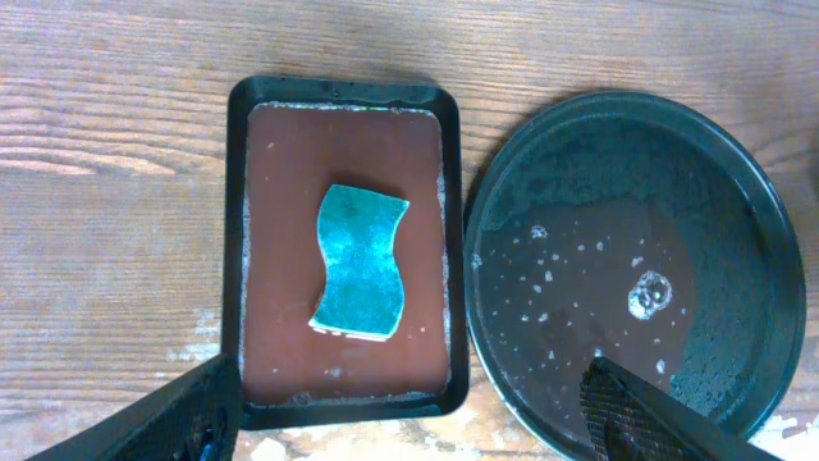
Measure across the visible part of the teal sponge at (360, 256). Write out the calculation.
True size ≈ 11.8 cm
Edge pixels: (356, 336), (365, 190)
Apparent size = √((365 - 356)² + (336 - 190)²) = 146 px
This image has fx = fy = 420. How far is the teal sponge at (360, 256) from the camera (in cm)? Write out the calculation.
Depth = focal length × true size / apparent size = 420 × 11.8 / 146 = 33.9 cm
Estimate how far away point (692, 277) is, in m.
0.413
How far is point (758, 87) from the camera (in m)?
0.470
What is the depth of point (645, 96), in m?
0.416
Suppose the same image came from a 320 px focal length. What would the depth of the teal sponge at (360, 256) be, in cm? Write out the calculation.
Depth = focal length × true size / apparent size = 320 × 11.8 / 146 = 25.9 cm
